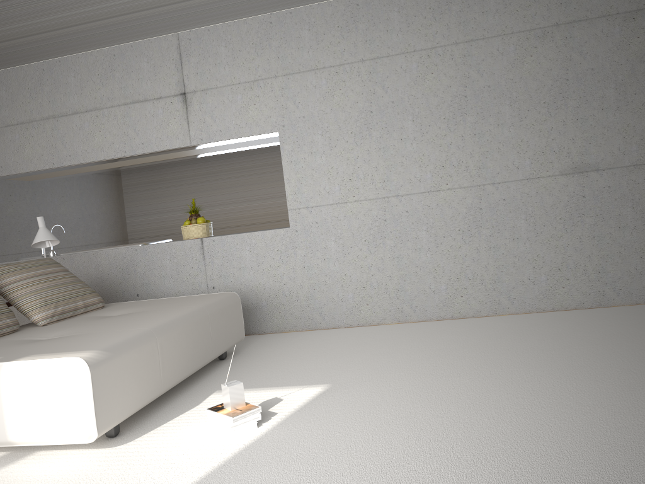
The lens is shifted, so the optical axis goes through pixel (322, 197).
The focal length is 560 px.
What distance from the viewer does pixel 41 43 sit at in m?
5.58

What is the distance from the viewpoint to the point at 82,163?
19.7ft

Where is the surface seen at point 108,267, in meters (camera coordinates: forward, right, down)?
(5.90, -2.27, 0.74)

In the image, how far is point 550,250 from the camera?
4931 millimetres

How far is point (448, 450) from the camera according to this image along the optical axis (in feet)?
7.98

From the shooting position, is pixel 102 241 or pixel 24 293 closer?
pixel 24 293

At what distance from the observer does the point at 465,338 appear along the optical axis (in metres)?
4.33

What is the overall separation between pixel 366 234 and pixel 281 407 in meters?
2.30

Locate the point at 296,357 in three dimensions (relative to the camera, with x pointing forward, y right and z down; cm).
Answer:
(440, -21, 127)

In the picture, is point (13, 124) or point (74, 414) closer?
point (74, 414)

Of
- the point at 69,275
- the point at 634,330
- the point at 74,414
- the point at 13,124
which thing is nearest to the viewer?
the point at 74,414

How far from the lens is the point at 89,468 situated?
107 inches

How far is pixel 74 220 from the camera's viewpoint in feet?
29.5

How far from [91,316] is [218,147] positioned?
2279 mm

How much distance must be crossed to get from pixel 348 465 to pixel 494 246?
10.1ft

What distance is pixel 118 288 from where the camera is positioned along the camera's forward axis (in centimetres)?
587

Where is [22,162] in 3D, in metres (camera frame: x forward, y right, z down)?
(6.14, -3.30, -0.39)

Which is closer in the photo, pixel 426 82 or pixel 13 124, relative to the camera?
pixel 426 82

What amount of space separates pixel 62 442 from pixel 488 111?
412cm

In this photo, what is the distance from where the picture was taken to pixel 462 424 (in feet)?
8.84

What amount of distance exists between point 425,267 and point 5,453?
11.5ft

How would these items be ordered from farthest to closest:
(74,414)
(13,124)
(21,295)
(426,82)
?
(13,124) > (426,82) > (21,295) > (74,414)

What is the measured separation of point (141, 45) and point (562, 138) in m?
4.25
